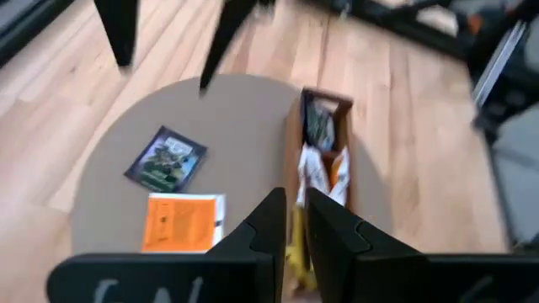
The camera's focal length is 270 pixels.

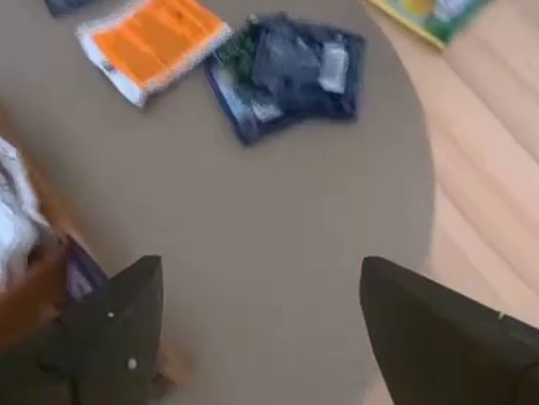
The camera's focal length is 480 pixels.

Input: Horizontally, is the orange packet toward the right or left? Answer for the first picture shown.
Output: left
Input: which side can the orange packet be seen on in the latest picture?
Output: left
